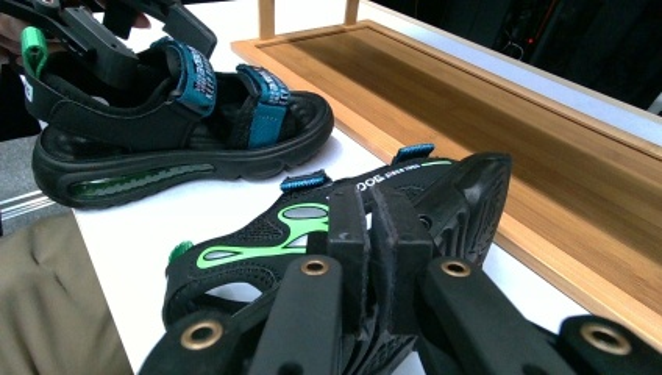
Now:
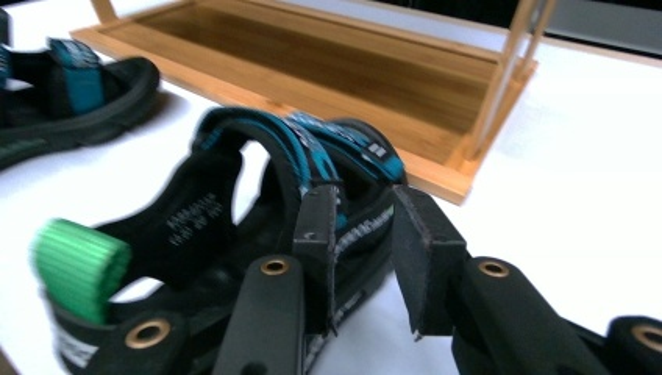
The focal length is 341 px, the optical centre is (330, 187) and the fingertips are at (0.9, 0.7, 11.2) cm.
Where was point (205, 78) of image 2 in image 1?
[367, 127]
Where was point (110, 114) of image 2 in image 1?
[278, 152]
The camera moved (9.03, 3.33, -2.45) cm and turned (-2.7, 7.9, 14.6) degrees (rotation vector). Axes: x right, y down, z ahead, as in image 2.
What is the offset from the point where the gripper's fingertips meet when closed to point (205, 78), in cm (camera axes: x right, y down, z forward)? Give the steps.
Same point in image 1: (367, 127)
Lens distortion: small
Corrected for the turn = (367, 127) rotated by (2.7, -7.9, -14.6) degrees = (302, 109)
Parallax in x = 302 - 205 = 97 px
Pixels from centre = 302 - 330 = -28 px
Depth = (focal length · move right - pixels from centre · move ahead) / parallax = (341 · 9.03 - (-28) · (-2.45)) / 97 = (3079.23 - 68.6) / 97 = 3010.63 / 97 = 31.0 cm
Right of the camera = (x - centre x) · depth / focal length = (205 - 330) · 31.0 / 341 = -11.4 cm
Down from the camera = (y - centre y) · depth / focal length = (78 - 187) · 31.0 / 341 = -9.9 cm
From the fingertips = (right, down, depth) - fingertips = (-11.4, -9.9, 31.0) - (0.9, 0.7, 11.2) = (-12.3, -10.6, 19.8) cm
Is that point where the fingertips would close? no
